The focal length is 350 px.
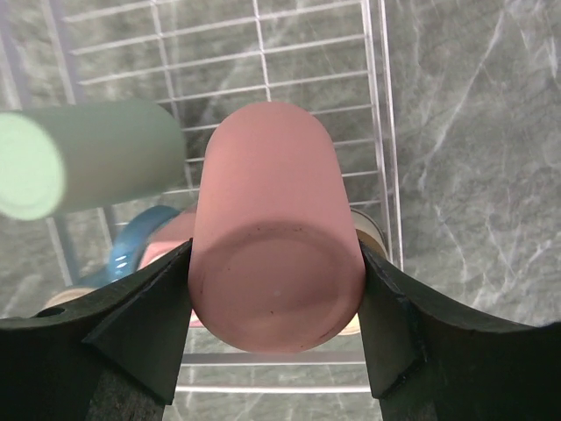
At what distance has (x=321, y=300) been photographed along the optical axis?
0.379ft

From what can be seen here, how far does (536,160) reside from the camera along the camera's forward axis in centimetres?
30.8

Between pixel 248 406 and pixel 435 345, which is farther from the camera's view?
pixel 248 406

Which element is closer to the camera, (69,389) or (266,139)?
(69,389)

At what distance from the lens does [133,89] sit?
346 millimetres

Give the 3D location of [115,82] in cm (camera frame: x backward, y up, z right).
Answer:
(-34.7, 12.8, -17.5)

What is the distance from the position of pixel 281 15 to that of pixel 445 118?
0.18 m

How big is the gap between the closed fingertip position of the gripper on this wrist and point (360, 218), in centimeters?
15.0

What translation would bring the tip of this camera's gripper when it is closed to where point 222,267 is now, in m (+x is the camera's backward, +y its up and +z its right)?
(0.040, 0.000, -0.015)

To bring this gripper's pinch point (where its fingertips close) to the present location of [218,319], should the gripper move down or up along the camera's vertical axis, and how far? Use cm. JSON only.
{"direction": "down", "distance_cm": 2.0}

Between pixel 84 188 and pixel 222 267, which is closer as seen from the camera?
pixel 222 267

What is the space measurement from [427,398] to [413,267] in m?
0.29

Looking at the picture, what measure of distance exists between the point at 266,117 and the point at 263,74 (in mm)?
181

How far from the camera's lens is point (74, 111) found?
0.692ft

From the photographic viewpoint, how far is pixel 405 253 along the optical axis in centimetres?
34.5

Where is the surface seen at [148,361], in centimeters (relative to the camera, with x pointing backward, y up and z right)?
(-10.0, -4.5, -4.1)

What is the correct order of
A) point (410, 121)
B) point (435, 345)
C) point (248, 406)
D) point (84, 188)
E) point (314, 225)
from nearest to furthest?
point (435, 345)
point (314, 225)
point (84, 188)
point (410, 121)
point (248, 406)

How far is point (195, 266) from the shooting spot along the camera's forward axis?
11.2 cm

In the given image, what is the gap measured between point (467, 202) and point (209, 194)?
0.918ft

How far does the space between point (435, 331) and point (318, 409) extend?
0.40 meters

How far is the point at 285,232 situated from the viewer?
0.347 ft

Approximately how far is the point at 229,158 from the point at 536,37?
0.986 ft

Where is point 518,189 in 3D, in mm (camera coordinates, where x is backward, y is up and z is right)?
(-315, 18, 214)

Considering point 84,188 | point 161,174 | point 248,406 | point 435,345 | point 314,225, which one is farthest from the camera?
point 248,406

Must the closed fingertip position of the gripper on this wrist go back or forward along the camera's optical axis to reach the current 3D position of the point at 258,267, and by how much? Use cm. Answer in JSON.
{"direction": "back", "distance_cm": 4.0}

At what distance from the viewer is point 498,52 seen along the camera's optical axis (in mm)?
292

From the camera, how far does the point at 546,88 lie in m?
0.29
